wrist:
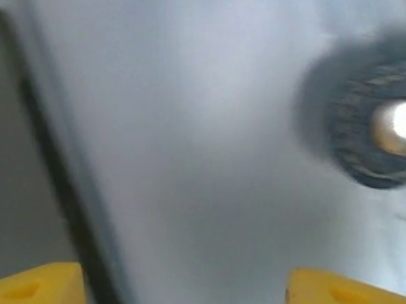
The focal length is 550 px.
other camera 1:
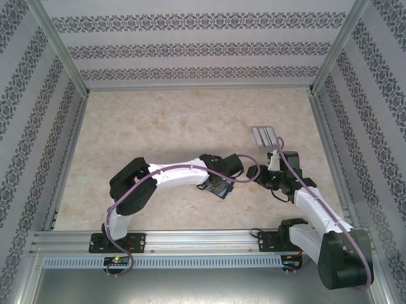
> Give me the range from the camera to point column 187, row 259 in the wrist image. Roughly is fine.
I'd say 12 cm.
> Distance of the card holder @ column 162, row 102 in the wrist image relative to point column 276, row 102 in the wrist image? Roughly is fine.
About 2 cm.
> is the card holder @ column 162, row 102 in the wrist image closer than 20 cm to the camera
Yes
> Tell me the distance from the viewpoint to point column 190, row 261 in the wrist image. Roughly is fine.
I'd say 12 cm.
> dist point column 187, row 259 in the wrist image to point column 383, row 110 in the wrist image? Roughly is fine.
About 5 cm.
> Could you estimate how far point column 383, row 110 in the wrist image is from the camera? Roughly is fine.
Close to 9 cm.
